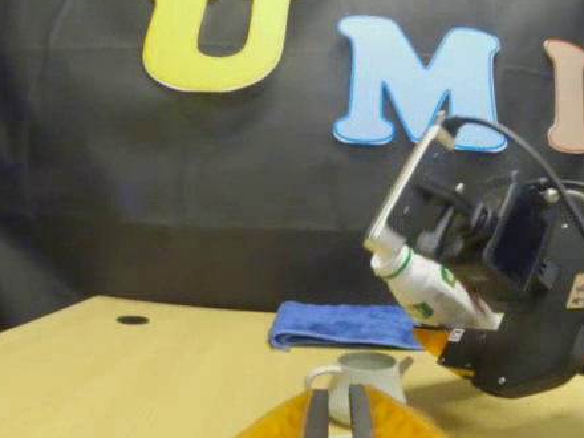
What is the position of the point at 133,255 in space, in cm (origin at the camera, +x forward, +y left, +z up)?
(86.4, 34.2, -9.0)

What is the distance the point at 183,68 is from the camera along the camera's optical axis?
85.2cm

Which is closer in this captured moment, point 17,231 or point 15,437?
point 15,437

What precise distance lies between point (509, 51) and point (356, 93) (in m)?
0.434

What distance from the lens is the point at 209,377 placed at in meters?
0.503

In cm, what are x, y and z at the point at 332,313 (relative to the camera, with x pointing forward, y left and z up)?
(75.0, -7.1, -19.6)

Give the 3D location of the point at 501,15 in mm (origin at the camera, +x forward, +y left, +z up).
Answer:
(887, -535, 606)

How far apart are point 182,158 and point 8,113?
456 millimetres

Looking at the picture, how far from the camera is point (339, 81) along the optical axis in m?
0.869

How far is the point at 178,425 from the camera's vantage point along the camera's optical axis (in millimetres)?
367

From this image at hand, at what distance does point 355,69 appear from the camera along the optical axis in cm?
86.8

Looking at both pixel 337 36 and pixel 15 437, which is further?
pixel 337 36

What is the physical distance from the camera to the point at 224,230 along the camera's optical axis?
33.52 inches

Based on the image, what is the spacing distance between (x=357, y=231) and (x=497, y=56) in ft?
1.973

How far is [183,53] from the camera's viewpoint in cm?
85.5

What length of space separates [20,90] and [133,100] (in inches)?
11.77

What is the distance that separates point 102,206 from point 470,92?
85.9 centimetres

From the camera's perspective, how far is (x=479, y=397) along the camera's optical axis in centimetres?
43.6

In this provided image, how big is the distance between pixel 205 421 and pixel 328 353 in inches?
10.93

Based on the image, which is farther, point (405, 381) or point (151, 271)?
point (151, 271)

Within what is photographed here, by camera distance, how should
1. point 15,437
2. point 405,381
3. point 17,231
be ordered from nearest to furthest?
point 15,437 < point 405,381 < point 17,231

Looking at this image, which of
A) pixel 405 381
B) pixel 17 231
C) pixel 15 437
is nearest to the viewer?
pixel 15 437

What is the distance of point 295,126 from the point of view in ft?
2.818
